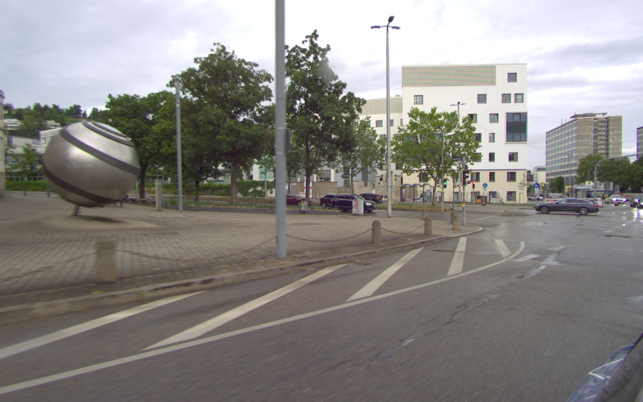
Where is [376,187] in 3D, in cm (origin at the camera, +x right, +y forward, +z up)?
(1082, 6976, 257)

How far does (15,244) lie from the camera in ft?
28.0

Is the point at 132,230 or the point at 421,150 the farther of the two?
the point at 421,150

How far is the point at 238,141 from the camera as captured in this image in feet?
75.8

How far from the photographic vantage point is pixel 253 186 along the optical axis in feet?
211

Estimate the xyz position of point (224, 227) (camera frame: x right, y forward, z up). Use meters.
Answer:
(-3.75, 13.57, -0.97)

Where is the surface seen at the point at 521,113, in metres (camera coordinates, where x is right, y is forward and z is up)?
(38.96, 69.86, 16.36)

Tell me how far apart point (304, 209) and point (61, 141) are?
49.0 feet

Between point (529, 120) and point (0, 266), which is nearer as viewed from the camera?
point (0, 266)

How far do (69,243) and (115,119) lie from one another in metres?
25.9

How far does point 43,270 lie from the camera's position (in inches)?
238

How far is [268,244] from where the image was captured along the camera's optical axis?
9.63 meters

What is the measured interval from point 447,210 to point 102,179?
29347mm

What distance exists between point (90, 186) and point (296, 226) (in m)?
7.53

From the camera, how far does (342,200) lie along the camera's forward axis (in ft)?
109

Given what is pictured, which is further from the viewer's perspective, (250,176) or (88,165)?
(250,176)

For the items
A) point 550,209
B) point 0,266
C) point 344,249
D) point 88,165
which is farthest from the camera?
point 550,209

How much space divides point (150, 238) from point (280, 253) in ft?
14.3

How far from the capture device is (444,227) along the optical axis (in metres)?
17.3

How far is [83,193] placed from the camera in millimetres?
11824

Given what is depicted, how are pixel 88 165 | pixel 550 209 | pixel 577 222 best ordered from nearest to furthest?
pixel 88 165 → pixel 577 222 → pixel 550 209

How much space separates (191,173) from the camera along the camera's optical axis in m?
32.0

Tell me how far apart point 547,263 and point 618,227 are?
1396cm
